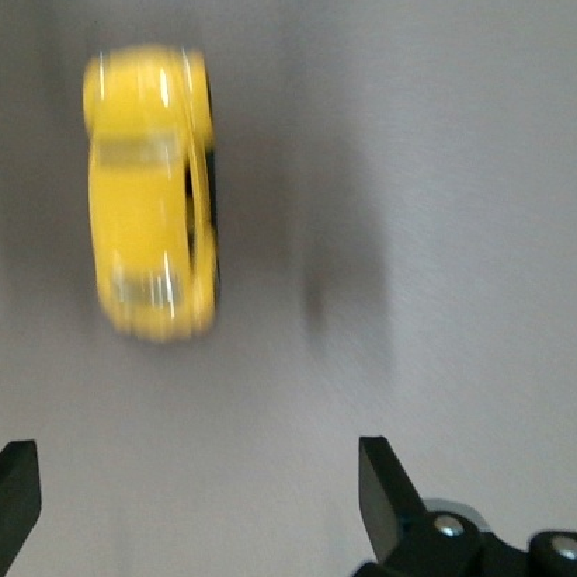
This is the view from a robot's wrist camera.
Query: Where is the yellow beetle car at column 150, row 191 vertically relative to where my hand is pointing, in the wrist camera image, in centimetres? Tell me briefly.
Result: Move 7.6 cm up.
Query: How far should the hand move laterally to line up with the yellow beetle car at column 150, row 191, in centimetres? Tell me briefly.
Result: I'd say 1.6 cm to the left.
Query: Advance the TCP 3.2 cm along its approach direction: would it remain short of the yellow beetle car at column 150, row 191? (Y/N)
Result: N
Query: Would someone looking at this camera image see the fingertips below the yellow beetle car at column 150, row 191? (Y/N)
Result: Y.
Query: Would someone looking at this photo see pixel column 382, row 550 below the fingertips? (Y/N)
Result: Y.
